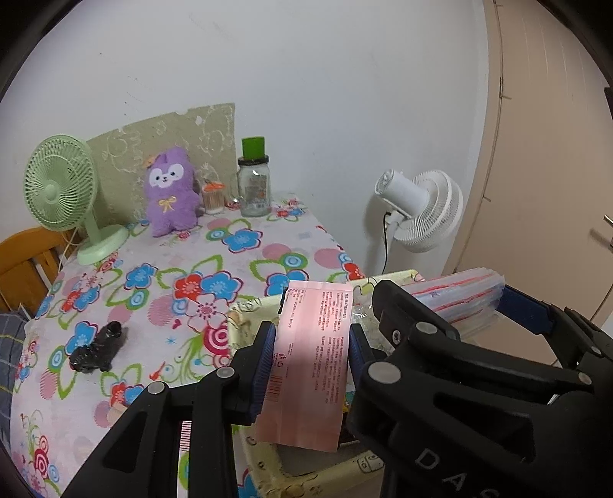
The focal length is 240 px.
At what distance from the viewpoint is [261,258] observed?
0.42 metres

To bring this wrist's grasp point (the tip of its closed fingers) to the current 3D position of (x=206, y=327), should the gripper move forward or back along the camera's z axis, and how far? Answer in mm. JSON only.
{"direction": "forward", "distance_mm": 158}

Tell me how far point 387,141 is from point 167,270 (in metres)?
0.75

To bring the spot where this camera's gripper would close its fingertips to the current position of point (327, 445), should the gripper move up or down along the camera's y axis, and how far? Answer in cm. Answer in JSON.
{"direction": "down", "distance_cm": 4.5}

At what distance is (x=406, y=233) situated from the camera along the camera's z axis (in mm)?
696

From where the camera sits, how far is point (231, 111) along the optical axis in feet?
1.62

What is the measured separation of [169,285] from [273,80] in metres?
0.56

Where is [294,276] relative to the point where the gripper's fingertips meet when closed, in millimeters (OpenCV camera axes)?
(-24, -20, 248)

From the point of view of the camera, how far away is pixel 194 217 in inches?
19.84

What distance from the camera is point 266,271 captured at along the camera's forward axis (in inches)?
15.23

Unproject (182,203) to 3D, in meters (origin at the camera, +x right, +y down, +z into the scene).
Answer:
(-0.290, -0.146, 0.474)

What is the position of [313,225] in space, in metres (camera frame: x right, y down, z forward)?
(0.010, -0.094, 0.523)

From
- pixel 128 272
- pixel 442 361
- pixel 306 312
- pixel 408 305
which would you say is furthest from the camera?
pixel 128 272

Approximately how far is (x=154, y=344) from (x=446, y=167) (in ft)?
3.72

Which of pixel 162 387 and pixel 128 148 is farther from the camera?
pixel 128 148

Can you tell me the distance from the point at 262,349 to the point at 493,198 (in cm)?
116.8

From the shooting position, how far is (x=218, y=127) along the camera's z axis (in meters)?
0.51

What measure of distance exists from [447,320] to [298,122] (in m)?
0.65

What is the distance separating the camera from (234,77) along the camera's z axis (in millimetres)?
435

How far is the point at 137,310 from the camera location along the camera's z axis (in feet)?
0.98

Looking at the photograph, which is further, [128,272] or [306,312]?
[128,272]

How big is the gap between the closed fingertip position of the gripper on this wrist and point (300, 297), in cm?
1.9

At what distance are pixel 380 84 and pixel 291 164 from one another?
1.321 ft

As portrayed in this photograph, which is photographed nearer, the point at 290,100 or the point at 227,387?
the point at 227,387

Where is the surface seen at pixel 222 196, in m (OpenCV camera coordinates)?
(-0.222, -0.184, 0.561)

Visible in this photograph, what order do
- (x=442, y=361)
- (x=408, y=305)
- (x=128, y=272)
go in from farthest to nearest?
1. (x=128, y=272)
2. (x=408, y=305)
3. (x=442, y=361)

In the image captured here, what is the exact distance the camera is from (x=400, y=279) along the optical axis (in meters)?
0.24
